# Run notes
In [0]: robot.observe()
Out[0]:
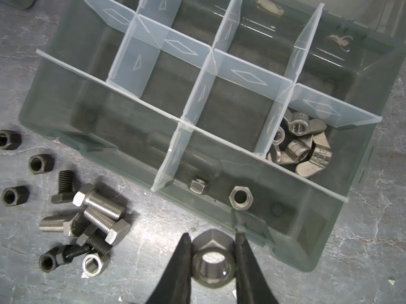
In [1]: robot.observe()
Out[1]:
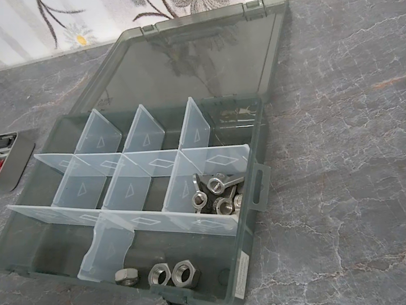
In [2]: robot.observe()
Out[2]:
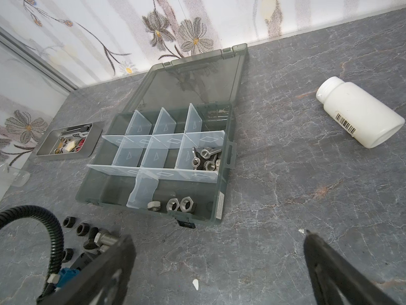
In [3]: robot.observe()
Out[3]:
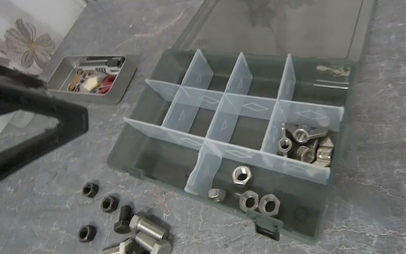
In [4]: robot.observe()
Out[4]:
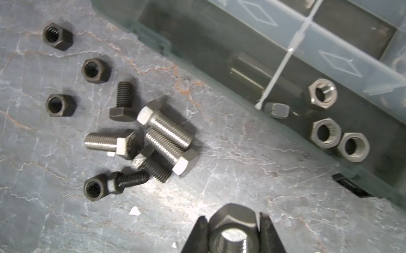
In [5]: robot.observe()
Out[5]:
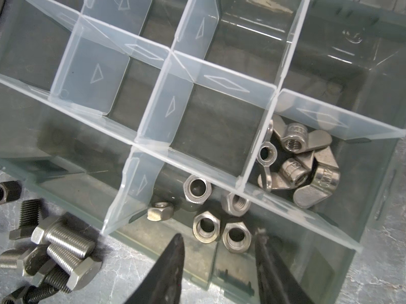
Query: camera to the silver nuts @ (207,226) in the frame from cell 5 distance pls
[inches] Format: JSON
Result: {"estimate_in": 6.2}
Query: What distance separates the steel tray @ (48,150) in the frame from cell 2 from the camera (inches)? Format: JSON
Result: {"estimate_in": 22.6}
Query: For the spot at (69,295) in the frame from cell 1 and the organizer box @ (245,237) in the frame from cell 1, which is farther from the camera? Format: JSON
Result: {"estimate": "spot at (69,295) in the frame from cell 1"}
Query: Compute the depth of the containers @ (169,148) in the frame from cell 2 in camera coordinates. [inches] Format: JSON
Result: {"estimate_in": 14.8}
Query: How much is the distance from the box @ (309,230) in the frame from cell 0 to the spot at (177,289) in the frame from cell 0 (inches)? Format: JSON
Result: {"estimate_in": 5.6}
